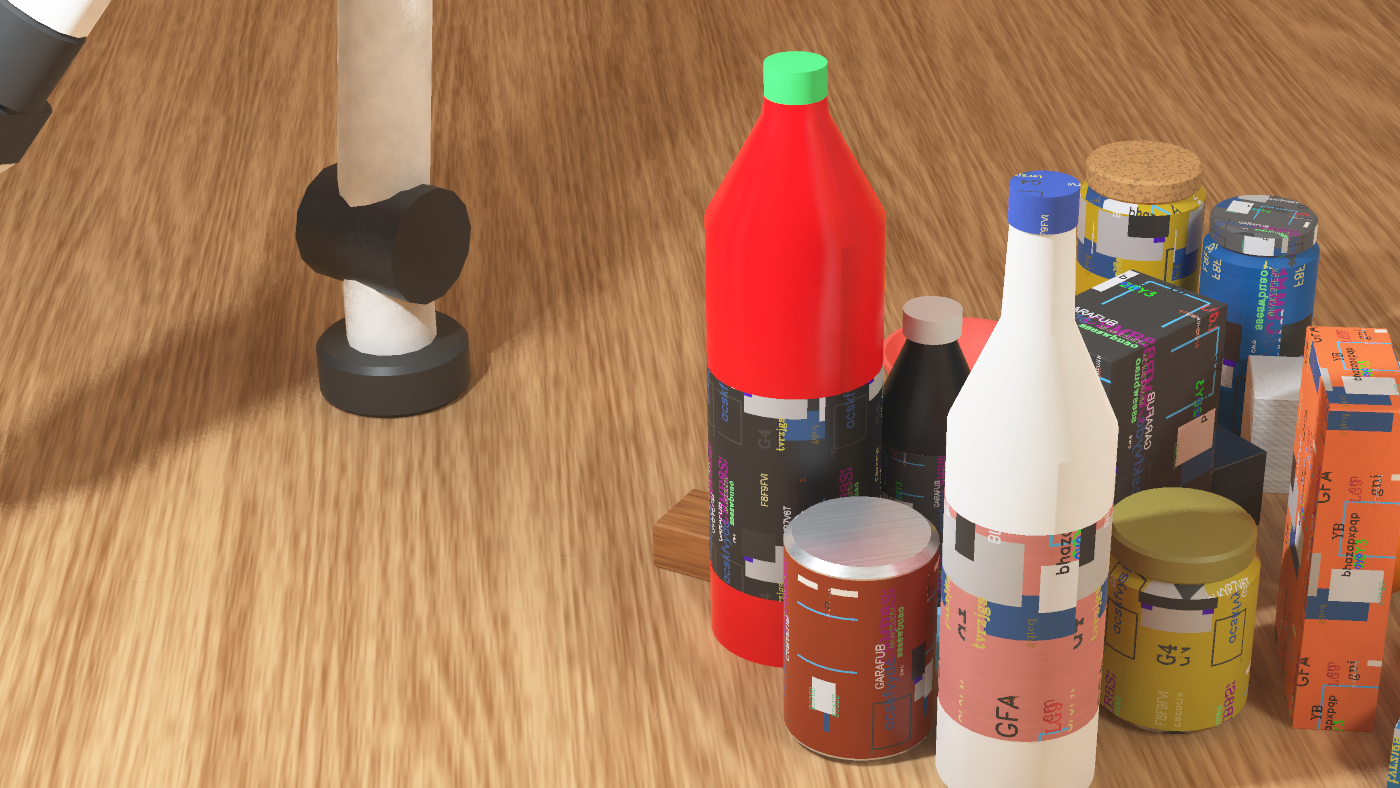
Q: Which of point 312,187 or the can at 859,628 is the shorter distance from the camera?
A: the can at 859,628
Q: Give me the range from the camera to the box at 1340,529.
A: 115.8 centimeters
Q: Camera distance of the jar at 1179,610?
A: 117.1 centimeters
